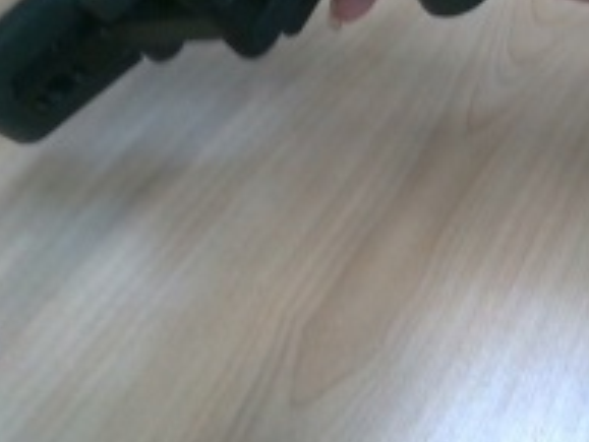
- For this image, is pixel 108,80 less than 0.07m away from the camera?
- No
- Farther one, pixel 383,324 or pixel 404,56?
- Pixel 404,56
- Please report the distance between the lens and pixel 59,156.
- 0.226m
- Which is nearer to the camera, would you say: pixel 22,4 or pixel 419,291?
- Pixel 22,4
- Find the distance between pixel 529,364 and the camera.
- 0.214m
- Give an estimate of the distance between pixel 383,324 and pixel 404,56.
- 0.119m
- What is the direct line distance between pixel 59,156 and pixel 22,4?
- 0.111m
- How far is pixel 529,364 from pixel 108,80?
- 0.155m
